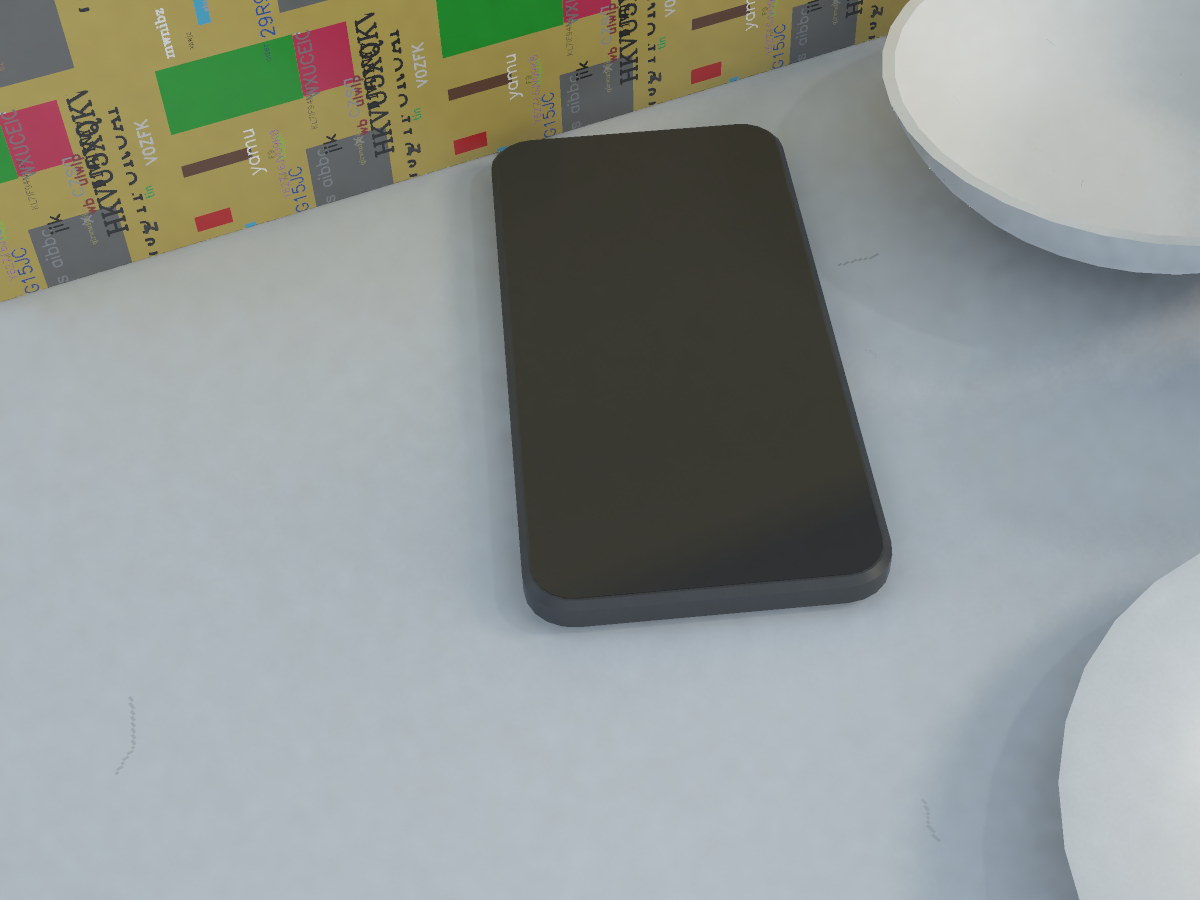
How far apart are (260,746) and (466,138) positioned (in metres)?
0.182

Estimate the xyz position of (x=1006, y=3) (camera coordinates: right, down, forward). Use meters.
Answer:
(0.107, -0.118, 0.448)

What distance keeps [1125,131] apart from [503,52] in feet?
0.529

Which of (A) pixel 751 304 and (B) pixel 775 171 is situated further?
(B) pixel 775 171

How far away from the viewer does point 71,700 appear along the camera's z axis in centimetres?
32.9

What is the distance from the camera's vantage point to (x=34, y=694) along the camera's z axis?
12.99 inches

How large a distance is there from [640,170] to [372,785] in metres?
0.181

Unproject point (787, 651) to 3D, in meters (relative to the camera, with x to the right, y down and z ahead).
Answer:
(0.037, 0.039, 0.332)

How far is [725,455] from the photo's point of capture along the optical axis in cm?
35.7

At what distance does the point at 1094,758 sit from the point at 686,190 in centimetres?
18.2

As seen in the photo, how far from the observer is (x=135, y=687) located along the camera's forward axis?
1.084 feet

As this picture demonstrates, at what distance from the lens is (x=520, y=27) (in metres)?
0.422

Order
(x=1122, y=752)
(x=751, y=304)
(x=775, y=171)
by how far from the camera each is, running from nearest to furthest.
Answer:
(x=1122, y=752), (x=751, y=304), (x=775, y=171)

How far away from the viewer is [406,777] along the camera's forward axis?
1.032 feet

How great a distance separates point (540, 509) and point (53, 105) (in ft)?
0.479

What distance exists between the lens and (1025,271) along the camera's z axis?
0.407 metres

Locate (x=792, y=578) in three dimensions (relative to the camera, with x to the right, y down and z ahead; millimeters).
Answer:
(38, 25, 334)

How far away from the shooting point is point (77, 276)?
414 mm

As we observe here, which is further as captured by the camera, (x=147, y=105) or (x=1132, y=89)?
(x=1132, y=89)

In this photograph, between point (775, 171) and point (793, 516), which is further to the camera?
point (775, 171)

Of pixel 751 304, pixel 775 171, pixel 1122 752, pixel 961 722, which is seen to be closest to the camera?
pixel 1122 752

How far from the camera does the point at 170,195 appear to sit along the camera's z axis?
0.410 meters

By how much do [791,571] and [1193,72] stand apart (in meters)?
0.204
